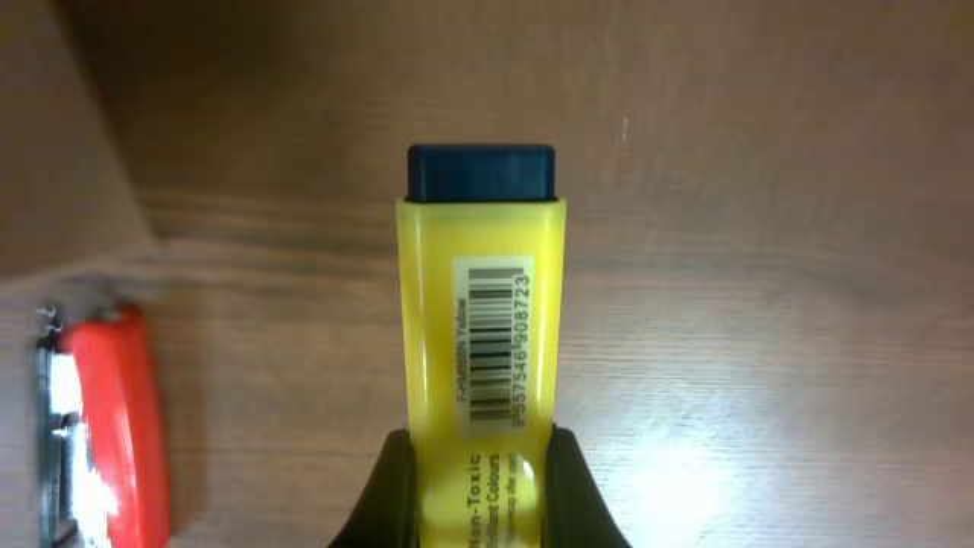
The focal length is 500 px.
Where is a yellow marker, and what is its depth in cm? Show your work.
Location: (481, 210)
Endpoints: (405, 347), (556, 347)
Size in the image = 556 - 405 = 151 px
Real size ~ 2.4 cm
Depth = focal length * real size / size in the image = 500 * 2.4 / 151 = 7.9 cm
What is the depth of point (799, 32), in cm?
18.3
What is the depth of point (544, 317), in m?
0.078
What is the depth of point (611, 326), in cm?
19.9
